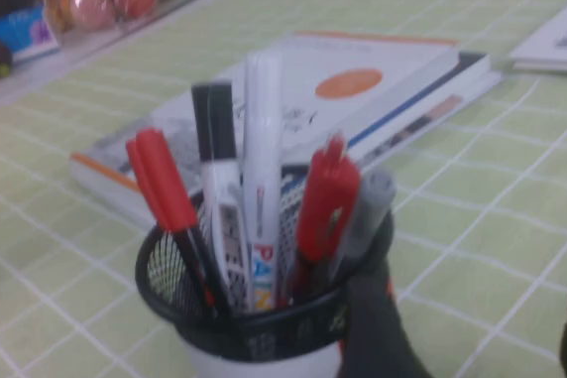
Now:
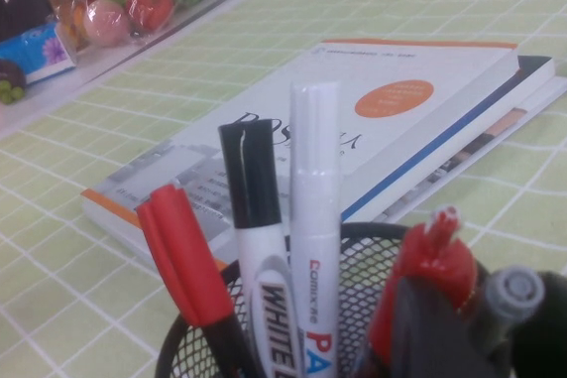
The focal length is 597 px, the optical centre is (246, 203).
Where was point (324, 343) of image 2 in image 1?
[267, 253]
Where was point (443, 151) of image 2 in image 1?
[387, 129]
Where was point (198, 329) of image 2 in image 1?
[170, 236]
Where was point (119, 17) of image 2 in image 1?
[104, 3]
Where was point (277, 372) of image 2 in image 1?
[229, 271]
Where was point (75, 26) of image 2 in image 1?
[62, 10]
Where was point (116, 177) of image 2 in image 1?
[101, 144]
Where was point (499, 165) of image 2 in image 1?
[432, 143]
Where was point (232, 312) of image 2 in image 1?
[196, 223]
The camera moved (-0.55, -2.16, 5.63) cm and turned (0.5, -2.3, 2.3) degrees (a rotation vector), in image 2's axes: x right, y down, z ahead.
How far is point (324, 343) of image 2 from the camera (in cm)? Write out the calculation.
Match in image 1: (267, 253)
Lens distortion: small
Without the rotation = (267, 253) rotated by (-0.5, 2.3, -2.3) degrees = (293, 257)
Disparity in y = 257 − 343 = -86 px
Pixels from centre = 257 − 203 = 54 px
Depth = (focal length × move down − pixels from centre × move ahead) ÷ disparity = (597 × (-2.16) − 54 × 5.63) ÷ (-86) = (-1289.52 − 304.02) ÷ (-86) = -1593.54 ÷ (-86) = 18.5 cm
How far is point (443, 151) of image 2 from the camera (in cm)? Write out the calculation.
Match in image 1: (387, 129)
Lens distortion: small
Without the rotation = (387, 129) rotated by (-0.5, 2.3, -2.3) degrees = (409, 127)
Disparity in x = 409 − 443 = -34 px
Pixels from centre = 409 − 246 = 163 px
Depth = (focal length × move right − pixels from centre × move ahead) ÷ disparity = (597 × (-0.55) − 163 × 5.63) ÷ (-34) = (-328.35 − 917.69) ÷ (-34) = -1246.04 ÷ (-34) = 36.6 cm
